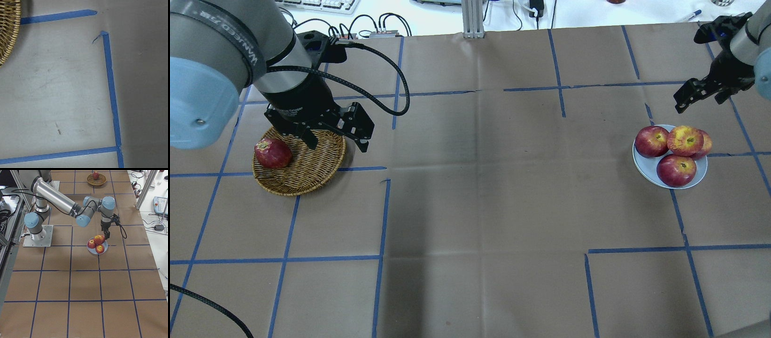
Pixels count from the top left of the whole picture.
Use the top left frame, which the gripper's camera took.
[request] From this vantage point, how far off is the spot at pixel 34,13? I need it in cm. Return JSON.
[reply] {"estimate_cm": 42.4}
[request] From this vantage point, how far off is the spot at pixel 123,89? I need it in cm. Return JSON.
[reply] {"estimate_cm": 44.3}
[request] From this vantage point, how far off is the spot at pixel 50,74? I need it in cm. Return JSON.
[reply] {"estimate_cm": 44.8}
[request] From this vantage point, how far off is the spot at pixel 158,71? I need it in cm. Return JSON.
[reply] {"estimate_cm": 42.9}
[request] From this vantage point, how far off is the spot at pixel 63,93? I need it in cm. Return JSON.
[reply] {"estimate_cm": 45.5}
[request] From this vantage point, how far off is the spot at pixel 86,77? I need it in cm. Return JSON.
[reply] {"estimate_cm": 44.4}
